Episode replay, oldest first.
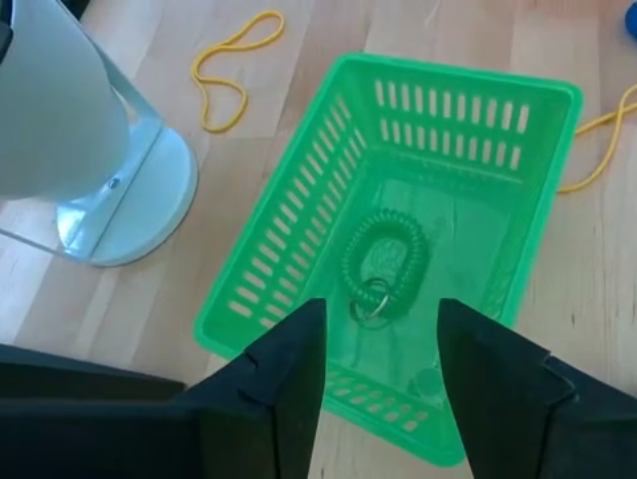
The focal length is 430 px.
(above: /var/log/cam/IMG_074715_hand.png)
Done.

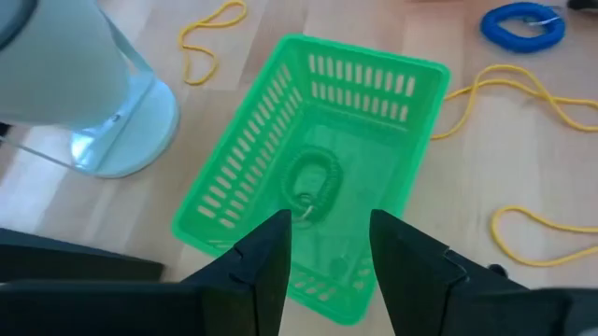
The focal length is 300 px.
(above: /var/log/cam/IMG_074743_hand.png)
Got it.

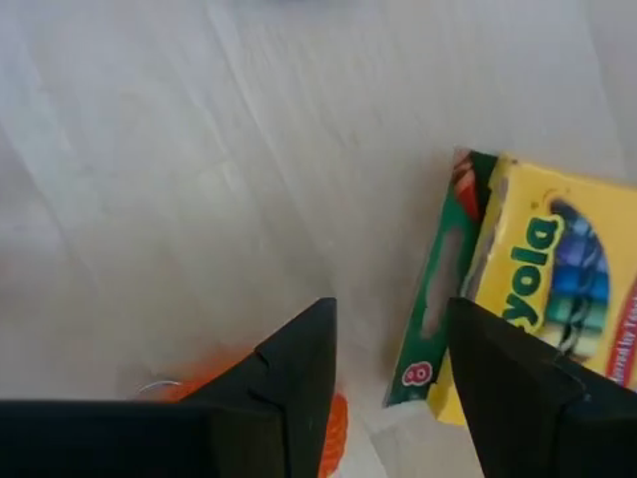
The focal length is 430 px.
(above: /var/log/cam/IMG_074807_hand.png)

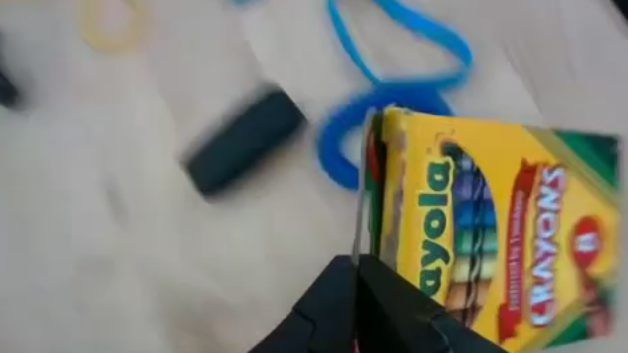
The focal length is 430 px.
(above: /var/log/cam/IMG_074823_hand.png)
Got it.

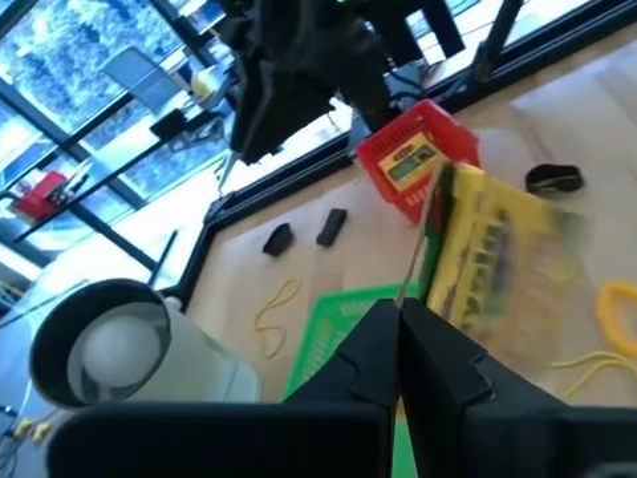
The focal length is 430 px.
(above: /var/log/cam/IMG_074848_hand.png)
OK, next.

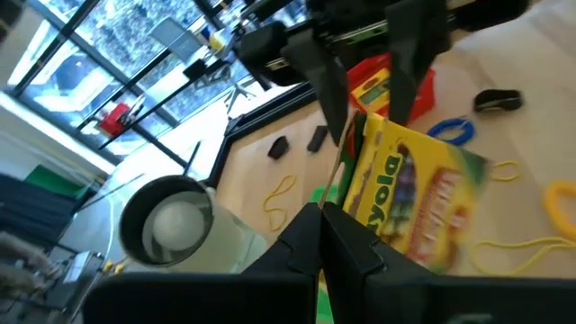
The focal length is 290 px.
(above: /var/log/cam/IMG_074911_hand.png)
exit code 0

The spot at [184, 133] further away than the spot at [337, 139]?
yes
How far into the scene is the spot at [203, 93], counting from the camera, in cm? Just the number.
353.8
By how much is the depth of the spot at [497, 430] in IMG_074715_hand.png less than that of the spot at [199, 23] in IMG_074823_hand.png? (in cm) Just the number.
14.5
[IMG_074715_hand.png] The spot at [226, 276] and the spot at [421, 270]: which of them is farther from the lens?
spot at [421, 270]
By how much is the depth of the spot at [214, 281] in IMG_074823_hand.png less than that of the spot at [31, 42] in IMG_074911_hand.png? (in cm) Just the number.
291.6
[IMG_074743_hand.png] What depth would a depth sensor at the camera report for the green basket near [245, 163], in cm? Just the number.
20.5
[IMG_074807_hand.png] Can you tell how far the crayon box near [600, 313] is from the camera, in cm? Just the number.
10.6
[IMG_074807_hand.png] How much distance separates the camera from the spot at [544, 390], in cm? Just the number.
6.0
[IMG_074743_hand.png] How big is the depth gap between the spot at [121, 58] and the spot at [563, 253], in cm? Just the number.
5.7
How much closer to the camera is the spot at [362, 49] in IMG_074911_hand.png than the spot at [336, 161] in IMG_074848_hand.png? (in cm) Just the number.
45.4
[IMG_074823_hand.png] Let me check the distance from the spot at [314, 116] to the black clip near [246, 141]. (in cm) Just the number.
3.2
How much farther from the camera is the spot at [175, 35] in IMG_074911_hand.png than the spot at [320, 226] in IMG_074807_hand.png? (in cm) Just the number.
268.0
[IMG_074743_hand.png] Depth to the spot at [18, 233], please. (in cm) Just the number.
25.5
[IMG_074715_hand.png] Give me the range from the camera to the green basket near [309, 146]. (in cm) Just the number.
20.3
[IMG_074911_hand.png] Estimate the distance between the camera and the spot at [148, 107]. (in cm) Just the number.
232.5
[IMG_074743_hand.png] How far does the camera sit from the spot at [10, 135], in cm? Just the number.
30.6
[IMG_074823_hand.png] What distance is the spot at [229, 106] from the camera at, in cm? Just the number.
20.5
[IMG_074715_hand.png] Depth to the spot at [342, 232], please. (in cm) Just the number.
23.2
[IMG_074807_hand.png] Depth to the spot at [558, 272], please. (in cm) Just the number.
10.4
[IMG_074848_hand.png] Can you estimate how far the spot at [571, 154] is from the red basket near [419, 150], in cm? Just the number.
17.5
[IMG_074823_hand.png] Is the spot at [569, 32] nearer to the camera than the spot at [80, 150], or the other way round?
spot at [569, 32]
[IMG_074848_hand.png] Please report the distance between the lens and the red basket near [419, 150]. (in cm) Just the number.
52.8
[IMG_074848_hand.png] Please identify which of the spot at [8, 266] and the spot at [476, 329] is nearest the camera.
spot at [476, 329]
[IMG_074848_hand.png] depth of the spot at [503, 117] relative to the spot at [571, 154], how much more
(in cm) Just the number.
10.6
